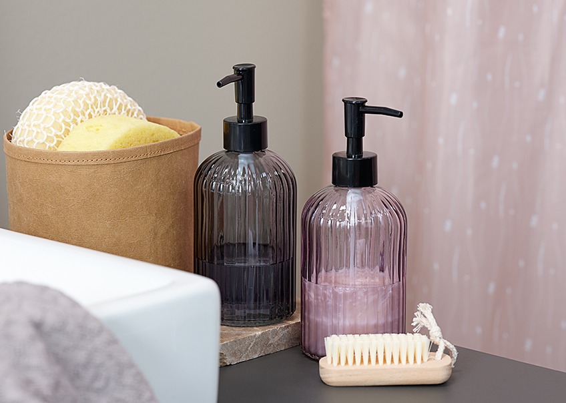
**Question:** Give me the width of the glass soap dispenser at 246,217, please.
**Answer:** Around 7.1 centimeters, I'd say.

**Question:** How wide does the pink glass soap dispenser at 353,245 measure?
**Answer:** About 7.3 centimeters.

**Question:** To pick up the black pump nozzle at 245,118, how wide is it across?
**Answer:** Around 2.9 centimeters, I'd say.

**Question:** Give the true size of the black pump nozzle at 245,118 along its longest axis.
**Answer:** Approximately 6.3 centimeters.

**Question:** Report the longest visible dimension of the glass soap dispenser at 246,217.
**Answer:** 18.8 centimeters end to end.

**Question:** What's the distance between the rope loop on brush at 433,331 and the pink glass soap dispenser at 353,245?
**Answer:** approx 8.1 centimeters

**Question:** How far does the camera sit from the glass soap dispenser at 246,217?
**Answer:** About 85.4 centimeters from the camera.

